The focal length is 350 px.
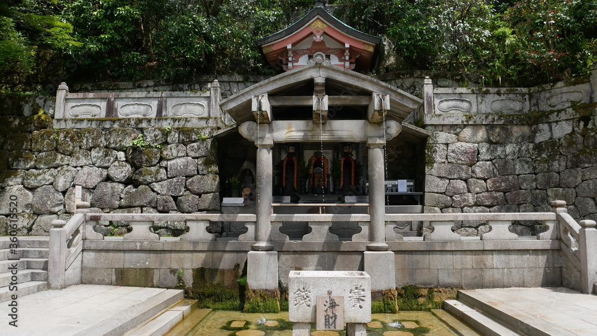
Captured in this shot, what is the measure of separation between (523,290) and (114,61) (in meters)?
18.2

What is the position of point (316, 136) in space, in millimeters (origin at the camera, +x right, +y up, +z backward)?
(402, 722, -8086)

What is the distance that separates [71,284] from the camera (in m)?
8.08

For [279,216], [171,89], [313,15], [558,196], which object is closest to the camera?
[279,216]

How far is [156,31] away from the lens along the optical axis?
18047 mm

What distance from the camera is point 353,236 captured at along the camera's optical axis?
8.20 meters

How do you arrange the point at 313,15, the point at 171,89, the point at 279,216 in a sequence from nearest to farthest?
1. the point at 279,216
2. the point at 313,15
3. the point at 171,89

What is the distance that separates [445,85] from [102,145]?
13.8 m

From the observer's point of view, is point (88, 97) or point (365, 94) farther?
point (88, 97)

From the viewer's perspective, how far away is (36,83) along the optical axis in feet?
51.9

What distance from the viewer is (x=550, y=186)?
11.7 meters

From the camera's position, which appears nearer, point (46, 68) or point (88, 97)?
point (88, 97)

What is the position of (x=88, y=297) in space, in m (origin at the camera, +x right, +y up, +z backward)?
(-4.22, -2.61, -7.13)

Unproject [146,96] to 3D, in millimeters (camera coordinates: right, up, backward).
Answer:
(-5478, 2562, -12781)

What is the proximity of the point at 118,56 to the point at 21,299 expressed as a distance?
13474 millimetres

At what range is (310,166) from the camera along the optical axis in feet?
44.1

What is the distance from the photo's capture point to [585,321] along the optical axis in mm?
5684

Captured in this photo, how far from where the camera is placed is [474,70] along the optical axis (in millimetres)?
15820

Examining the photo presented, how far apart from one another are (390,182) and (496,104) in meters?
4.64

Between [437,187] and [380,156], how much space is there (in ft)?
16.4

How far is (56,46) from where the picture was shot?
1428cm

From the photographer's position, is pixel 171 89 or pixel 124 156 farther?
pixel 171 89

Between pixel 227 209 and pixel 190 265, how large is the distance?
12.8ft
